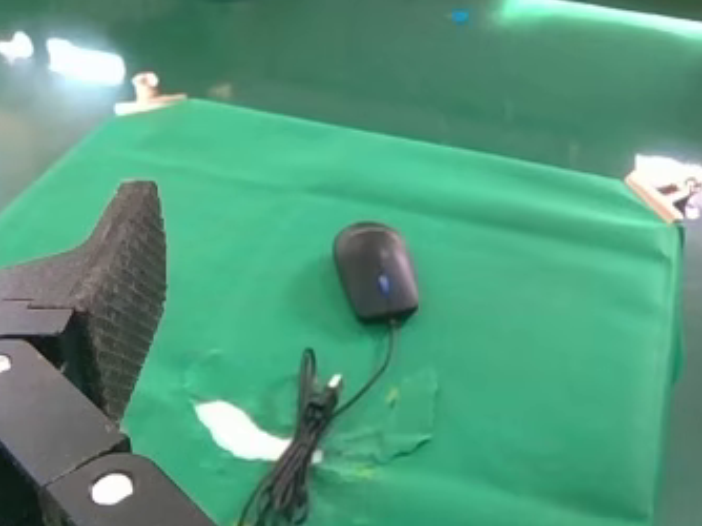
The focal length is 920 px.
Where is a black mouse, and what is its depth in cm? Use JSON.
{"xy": [373, 270], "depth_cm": 73.2}
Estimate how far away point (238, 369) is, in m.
0.672
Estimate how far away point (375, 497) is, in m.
0.585
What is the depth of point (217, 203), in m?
0.841
